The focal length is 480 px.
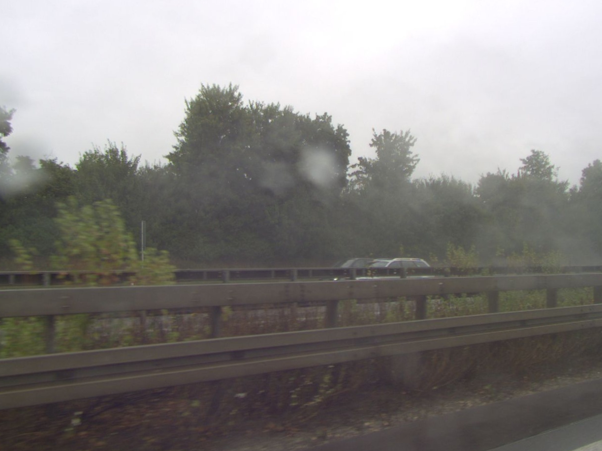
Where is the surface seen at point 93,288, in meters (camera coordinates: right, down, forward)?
(-1.58, 0.46, 3.54)

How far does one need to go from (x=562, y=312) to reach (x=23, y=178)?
27.8 meters

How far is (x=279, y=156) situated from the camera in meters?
34.3

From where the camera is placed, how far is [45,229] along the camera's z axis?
82.9 ft

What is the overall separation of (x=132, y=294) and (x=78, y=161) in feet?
89.7

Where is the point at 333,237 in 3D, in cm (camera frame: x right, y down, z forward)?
(239, 85, 3614)

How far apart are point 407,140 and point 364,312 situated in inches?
1591

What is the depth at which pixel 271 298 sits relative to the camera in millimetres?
4303

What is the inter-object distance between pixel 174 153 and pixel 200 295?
3199cm

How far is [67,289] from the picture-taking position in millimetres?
3474

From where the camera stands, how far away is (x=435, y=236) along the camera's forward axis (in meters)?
42.7

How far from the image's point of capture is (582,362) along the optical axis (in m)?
6.75

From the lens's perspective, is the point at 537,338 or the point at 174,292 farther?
the point at 537,338

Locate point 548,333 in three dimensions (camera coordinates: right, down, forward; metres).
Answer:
(3.43, 1.46, 7.05)

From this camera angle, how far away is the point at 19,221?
24.9 meters

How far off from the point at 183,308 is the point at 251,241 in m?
27.8

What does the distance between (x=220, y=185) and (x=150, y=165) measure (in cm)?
498

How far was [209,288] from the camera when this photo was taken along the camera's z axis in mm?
3974

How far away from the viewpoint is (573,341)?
6.94 metres

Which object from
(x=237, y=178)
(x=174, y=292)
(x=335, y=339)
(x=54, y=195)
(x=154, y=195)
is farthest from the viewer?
(x=237, y=178)

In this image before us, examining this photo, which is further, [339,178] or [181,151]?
[339,178]

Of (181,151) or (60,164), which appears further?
(181,151)

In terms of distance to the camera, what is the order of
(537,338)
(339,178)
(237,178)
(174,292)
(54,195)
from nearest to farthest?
(174,292) → (537,338) → (54,195) → (237,178) → (339,178)
